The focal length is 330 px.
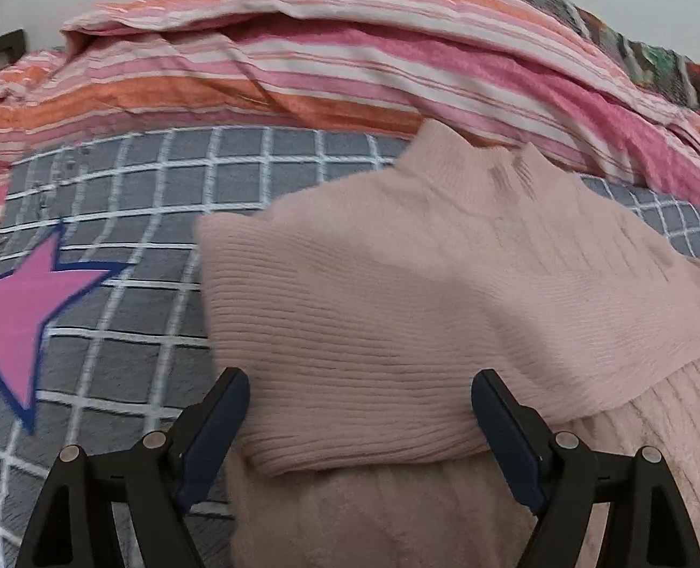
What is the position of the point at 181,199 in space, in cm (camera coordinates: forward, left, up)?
(21.6, 12.4, 6.2)

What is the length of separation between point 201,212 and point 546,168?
0.289m

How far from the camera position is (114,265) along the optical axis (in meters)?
0.173

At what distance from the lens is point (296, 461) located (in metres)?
0.092

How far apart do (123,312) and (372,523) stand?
0.513 feet

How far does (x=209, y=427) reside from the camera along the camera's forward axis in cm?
7.7

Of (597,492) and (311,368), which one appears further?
(311,368)

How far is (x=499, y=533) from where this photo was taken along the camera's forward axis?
79 mm

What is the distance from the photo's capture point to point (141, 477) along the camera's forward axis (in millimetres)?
55

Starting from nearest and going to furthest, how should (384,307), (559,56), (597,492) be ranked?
(597,492) → (384,307) → (559,56)

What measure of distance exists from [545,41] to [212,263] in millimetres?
346

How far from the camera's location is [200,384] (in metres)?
0.127

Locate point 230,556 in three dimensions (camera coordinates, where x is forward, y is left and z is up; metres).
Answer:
(0.076, 0.040, -0.089)

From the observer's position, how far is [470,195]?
8.98 inches

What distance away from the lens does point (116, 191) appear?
20.9 cm

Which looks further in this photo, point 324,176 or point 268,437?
point 324,176

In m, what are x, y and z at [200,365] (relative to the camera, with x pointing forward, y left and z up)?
(0.134, 0.067, -0.036)

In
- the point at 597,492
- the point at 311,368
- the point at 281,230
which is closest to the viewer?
the point at 597,492

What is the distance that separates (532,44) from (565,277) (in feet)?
0.742

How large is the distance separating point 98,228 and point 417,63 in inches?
11.55

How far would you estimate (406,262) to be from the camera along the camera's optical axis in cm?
17.2

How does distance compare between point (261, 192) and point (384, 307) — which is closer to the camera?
point (384, 307)

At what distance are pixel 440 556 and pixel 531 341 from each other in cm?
10.1
